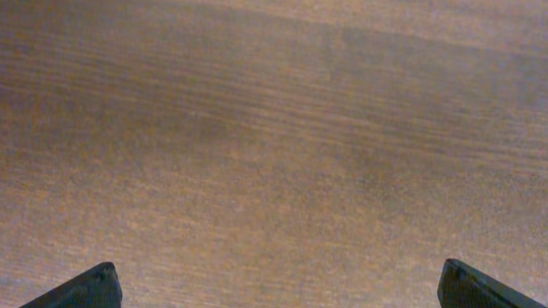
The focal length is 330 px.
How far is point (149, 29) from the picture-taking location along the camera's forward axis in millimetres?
279

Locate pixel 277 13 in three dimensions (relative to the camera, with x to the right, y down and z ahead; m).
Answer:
(0.003, -0.120, 0.286)

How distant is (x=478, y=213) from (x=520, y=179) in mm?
45

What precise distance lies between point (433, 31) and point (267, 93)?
0.509ft

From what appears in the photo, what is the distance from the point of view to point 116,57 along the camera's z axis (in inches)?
10.61

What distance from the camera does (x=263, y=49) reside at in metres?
0.274

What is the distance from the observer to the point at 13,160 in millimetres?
240

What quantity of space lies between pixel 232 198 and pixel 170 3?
180 millimetres

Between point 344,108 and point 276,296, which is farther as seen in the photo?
point 344,108

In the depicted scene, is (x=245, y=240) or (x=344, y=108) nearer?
(x=245, y=240)

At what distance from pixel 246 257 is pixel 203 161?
7.5 cm

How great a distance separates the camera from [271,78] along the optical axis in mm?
265

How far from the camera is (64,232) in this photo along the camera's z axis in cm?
22.4

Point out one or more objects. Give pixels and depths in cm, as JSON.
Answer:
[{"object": "table", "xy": [282, 131], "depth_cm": 25.0}]

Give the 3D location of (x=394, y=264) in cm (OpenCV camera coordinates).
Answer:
(8.2, 7.5, 21.9)

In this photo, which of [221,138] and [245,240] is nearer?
[245,240]

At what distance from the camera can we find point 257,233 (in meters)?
0.225

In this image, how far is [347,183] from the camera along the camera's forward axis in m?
0.237
